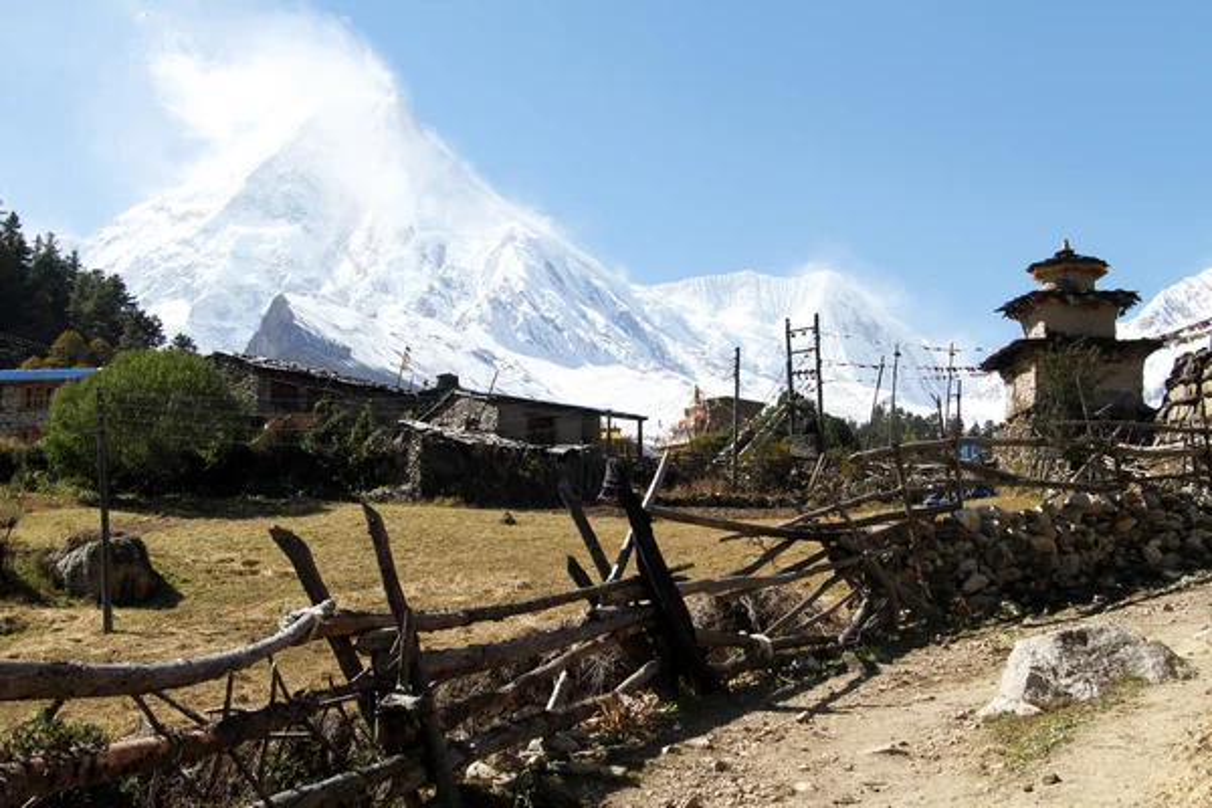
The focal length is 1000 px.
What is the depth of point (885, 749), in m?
6.133
